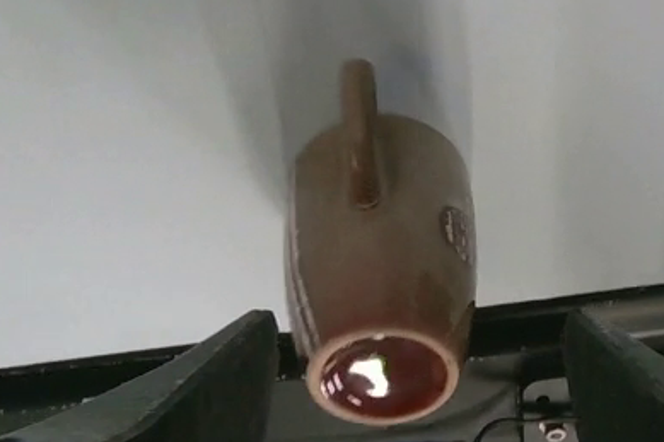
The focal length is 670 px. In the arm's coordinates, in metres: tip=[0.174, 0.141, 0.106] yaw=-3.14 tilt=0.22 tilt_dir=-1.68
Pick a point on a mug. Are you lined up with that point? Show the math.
Mug: at (381, 219)
Spot straight below the gripper: (416, 168)
Offset right in the image ≈ -0.011 m
Offset up in the image ≈ -0.005 m
Image right, in the arm's axes = (cos(yaw), sin(yaw)) = (cos(-3.14), sin(-3.14)) = (-1.000, -0.002)
Image up, in the arm's axes = (-sin(yaw), cos(yaw)) = (0.002, -1.000)
Move = offset right × image right + offset up × image up = -0.011 × (-1.000, -0.002) + (-0.005) × (0.002, -1.000) = (0.011, 0.005) m
Goal = tip + move = (0.174, 0.141) + (0.011, 0.005) = (0.185, 0.146) m
Distance to move = √(0.011² + 0.005²) = 0.012 m
Lined up (within 0.02 m)? 0.012 < 0.02, so yes
